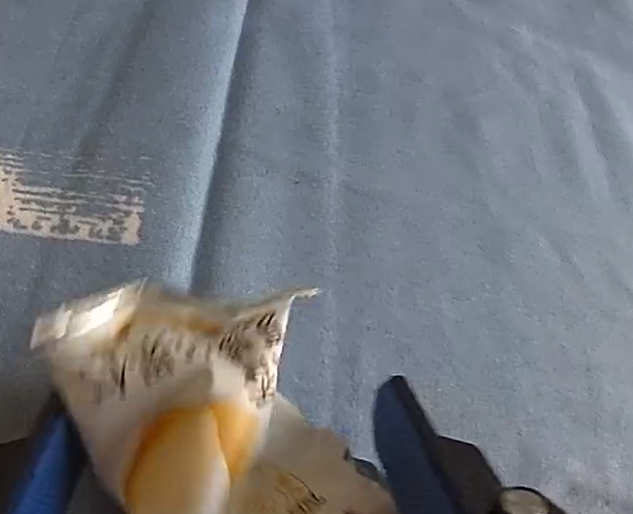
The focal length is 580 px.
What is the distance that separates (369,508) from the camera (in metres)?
0.095

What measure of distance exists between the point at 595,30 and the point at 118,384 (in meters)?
0.285

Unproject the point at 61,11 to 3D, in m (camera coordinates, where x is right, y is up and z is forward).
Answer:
(-0.085, 0.085, 0.170)

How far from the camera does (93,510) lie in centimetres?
11.0

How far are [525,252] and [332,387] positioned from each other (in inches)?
3.26

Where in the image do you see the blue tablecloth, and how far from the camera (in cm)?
[324, 104], 18.3 cm

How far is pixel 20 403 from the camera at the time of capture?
0.377ft

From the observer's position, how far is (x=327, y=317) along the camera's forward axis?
5.83 inches

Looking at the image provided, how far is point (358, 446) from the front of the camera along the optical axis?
13.4cm

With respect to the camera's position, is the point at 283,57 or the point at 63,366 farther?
the point at 283,57

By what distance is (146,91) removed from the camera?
164mm

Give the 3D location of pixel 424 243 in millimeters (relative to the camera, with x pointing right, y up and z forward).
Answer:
(32, 4, 169)

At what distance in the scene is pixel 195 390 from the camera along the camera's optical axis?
9.4 cm

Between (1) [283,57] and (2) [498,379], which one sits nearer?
(2) [498,379]

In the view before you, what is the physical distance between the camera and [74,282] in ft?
0.431

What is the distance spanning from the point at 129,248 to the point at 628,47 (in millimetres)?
279

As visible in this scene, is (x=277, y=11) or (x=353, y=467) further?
(x=277, y=11)

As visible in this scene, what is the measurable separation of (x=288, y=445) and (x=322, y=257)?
0.064 metres
